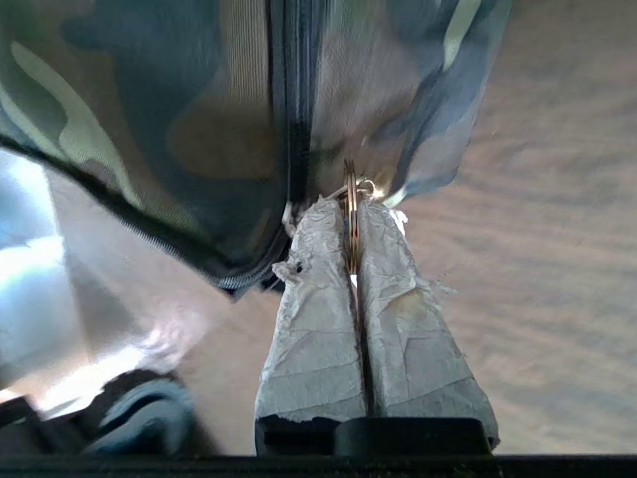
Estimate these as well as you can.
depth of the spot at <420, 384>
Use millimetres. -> 74 mm.
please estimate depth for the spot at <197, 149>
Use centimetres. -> 16.0 cm.
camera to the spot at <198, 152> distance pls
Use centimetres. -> 16.1 cm.
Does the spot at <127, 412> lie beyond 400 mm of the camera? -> Yes.
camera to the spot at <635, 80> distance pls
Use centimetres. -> 20.1 cm.
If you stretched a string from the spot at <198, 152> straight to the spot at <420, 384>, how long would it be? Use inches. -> 4.8 in.
